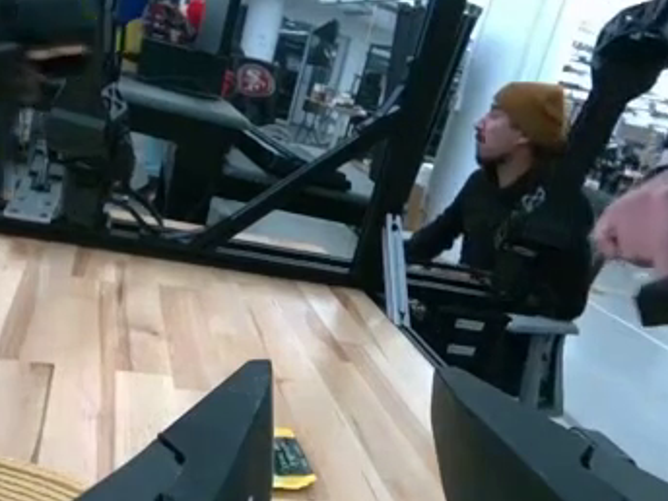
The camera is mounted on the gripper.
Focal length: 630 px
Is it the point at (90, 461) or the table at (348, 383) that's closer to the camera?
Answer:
Comparing the point at (90, 461) and the table at (348, 383), the smaller distance from the camera belongs to the point at (90, 461).
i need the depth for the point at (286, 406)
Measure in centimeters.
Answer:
The point at (286, 406) has a depth from the camera of 50.6 cm.
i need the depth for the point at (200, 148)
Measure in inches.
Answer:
The depth of the point at (200, 148) is 42.8 in.
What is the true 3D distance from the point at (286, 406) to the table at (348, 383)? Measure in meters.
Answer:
The 3D distance between the point at (286, 406) and the table at (348, 383) comes to 0.086 m.
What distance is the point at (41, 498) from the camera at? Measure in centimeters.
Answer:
The range from the camera to the point at (41, 498) is 32.8 cm.
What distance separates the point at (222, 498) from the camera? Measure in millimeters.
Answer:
The camera is separated from the point at (222, 498) by 61 mm.
